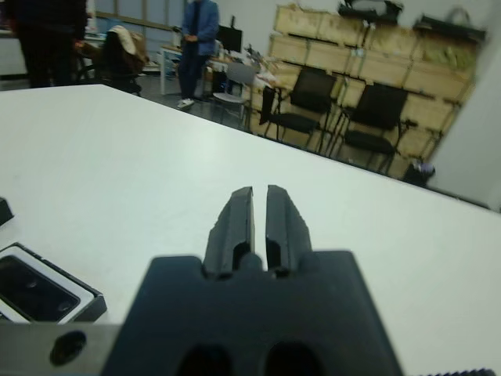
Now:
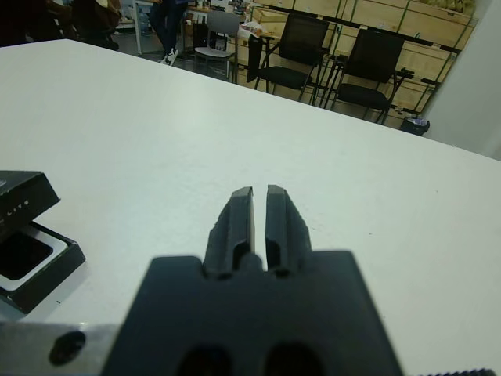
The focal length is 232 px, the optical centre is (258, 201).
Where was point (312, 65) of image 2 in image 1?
[321, 112]
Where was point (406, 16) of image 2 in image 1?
[410, 74]
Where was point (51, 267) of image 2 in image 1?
[78, 318]
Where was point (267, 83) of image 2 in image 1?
[277, 126]
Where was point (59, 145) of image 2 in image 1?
[90, 190]
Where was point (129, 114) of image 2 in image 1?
[154, 162]
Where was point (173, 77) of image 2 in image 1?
[195, 126]
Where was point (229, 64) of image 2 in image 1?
[244, 108]
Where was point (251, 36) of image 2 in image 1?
[265, 86]
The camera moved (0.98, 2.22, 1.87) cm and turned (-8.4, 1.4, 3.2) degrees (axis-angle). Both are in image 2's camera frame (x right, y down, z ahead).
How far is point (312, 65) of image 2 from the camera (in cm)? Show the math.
In image 1: (321, 112)
Lens distortion: small
With the camera's turn undone = (321, 112) rotated by (8.4, -1.4, -3.2) degrees = (313, 68)
Parallax in y = 68 - 65 = 3 px, too small to triangulate
Depth by eye ~ 233.8 cm
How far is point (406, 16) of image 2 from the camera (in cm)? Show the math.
In image 1: (410, 74)
Lens distortion: small
With the camera's turn undone = (410, 74) rotated by (8.4, -1.4, -3.2) degrees = (408, 19)
Parallax in y = 19 - 16 = 3 px, too small to triangulate
Depth by eye ~ 207.3 cm
